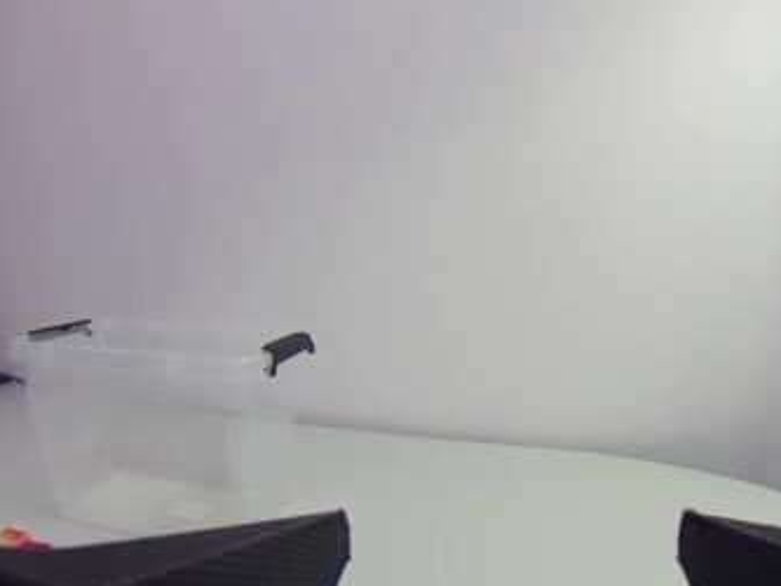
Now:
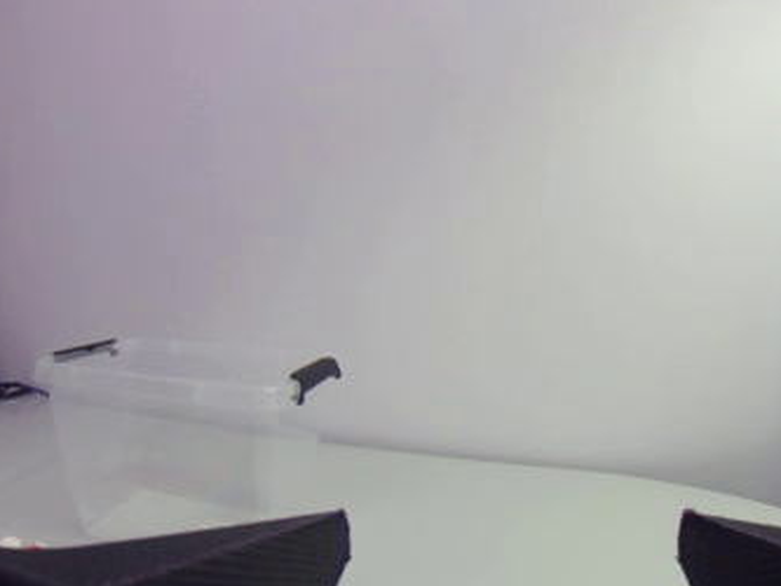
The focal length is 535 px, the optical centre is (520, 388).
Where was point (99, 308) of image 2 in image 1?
[75, 293]
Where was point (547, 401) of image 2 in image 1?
[524, 382]
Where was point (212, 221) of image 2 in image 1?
[188, 203]
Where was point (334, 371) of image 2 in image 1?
[307, 346]
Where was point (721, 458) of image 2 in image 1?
[700, 438]
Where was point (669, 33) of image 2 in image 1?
[649, 15]
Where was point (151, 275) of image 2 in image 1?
[127, 259]
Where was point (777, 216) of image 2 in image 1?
[756, 197]
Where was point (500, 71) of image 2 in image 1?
[479, 51]
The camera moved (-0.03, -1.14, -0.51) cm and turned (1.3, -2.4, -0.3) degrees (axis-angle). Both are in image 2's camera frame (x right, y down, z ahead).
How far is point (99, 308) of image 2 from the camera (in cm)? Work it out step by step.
Same point in image 1: (75, 293)
Lens distortion: too large to triangulate
Estimated depth ≈ 74.8 cm
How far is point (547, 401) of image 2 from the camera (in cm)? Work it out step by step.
Same point in image 1: (524, 382)
Lens distortion: small
With the camera's turn undone = (524, 382) rotated by (-1.3, 2.4, 0.3) degrees = (546, 394)
Shift in y = 394 - 401 = -7 px, too small to triangulate
Estimated depth ≈ 81.0 cm
